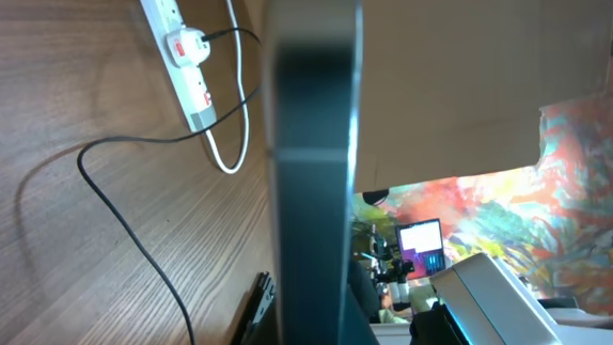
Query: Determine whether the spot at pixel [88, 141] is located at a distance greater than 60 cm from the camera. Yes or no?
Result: no
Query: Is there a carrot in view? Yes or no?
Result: no
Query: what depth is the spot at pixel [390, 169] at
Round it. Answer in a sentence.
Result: In camera coordinates, the spot at pixel [390, 169] has a depth of 96 cm.
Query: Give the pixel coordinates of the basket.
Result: No basket in view, so I can't say.
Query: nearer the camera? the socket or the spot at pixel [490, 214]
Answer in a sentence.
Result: Comparing the socket and the spot at pixel [490, 214], the smaller distance from the camera belongs to the socket.
